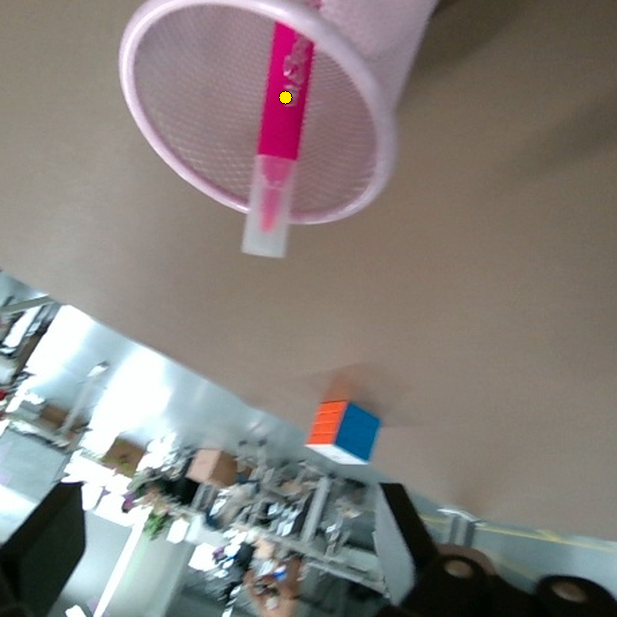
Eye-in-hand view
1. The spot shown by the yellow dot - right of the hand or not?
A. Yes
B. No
A
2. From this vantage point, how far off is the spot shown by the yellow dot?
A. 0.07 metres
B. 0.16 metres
B
